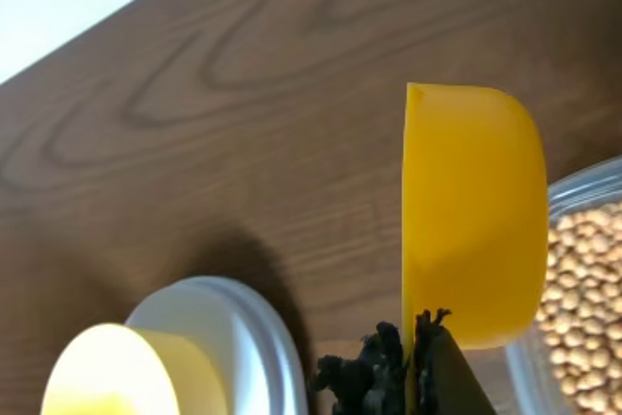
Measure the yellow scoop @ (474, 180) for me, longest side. It's about 59 millimeters long.
